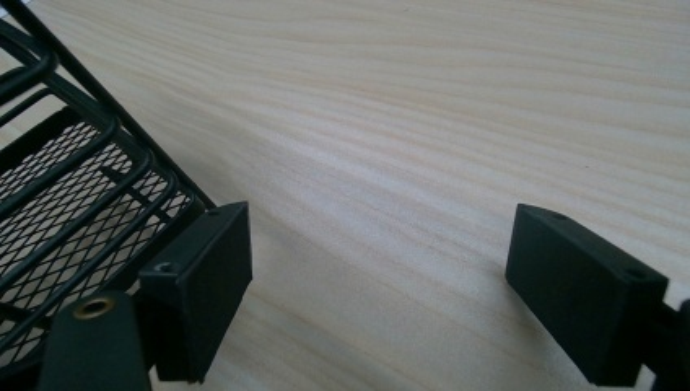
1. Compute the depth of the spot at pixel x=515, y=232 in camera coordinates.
8.5 cm
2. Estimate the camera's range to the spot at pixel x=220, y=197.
13.9 cm
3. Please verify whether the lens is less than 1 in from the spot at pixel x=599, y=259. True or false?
False
